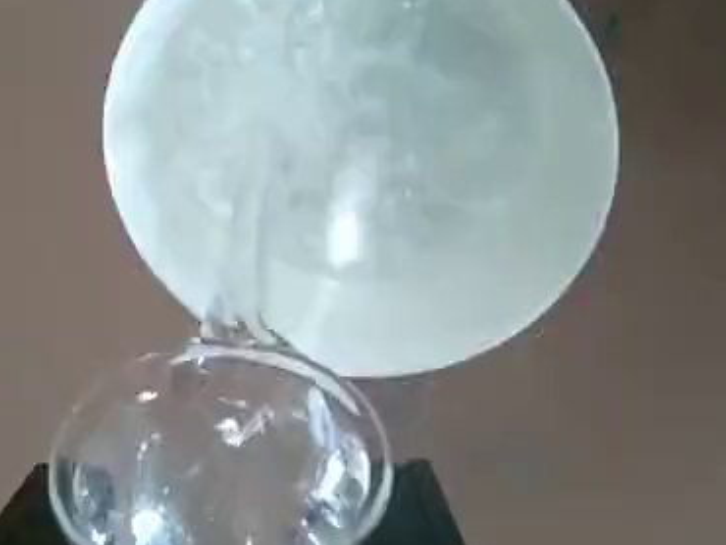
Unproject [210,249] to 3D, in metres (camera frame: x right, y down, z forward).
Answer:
(-0.042, -0.006, 0.208)

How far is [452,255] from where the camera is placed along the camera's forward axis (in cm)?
20.5

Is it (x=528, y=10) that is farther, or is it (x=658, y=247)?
(x=658, y=247)

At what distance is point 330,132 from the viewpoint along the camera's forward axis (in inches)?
7.99

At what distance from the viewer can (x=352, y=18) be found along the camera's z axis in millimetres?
184

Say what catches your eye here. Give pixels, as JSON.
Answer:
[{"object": "measuring cup", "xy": [216, 498]}]

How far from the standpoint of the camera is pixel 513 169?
0.191 m

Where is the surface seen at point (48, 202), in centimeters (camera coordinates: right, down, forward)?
(-10.4, -2.3, 24.1)

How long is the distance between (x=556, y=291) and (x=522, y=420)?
0.094 m

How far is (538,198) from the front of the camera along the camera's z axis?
187 mm

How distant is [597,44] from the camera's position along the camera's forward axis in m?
0.201

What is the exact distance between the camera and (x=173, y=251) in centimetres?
20.1

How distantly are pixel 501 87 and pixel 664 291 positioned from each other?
0.302ft

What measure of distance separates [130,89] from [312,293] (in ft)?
0.246

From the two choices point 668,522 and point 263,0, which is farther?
point 668,522

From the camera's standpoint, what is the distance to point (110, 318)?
0.263m

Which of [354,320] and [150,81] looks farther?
[354,320]

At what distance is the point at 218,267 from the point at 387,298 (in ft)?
0.156
